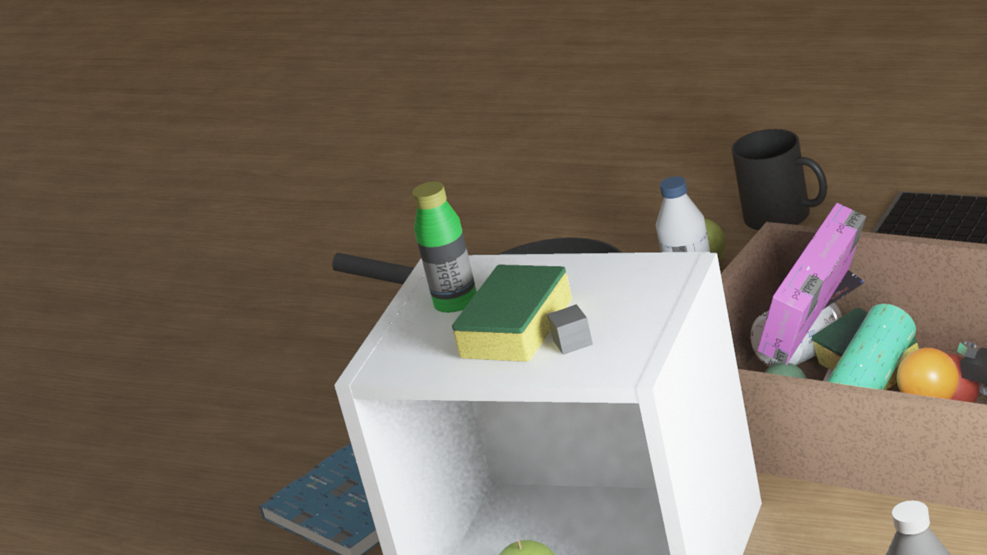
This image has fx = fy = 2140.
In this image, the depth of pixel (668, 213) is roughly 2.5 meters.
Relative to the camera, the block seen at (570, 329) sits at a depth of 1.9 meters.
The estimated depth of pixel (964, 46) from the camera is 3.0 meters.
The range from the camera to the mug seen at (774, 178) is 2.6 meters.
Judging by eye, the nut seen at (968, 348) is 2.2 meters from the camera.
Judging by eye, the box seen at (810, 284) is 2.2 meters from the camera.
The camera is separated from pixel (923, 89) by 2.9 meters.
